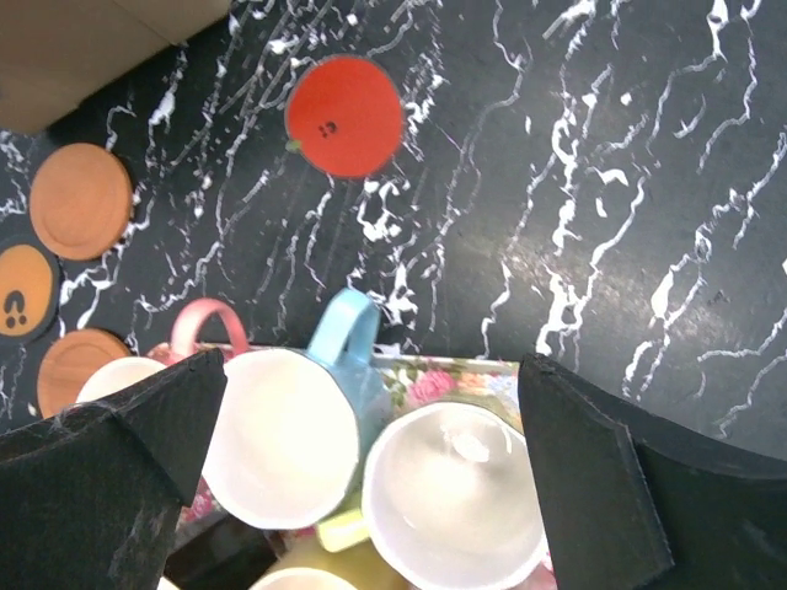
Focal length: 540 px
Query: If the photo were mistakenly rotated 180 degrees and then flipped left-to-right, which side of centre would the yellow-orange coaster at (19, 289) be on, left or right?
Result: left
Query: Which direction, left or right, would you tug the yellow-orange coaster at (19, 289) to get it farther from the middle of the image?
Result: left
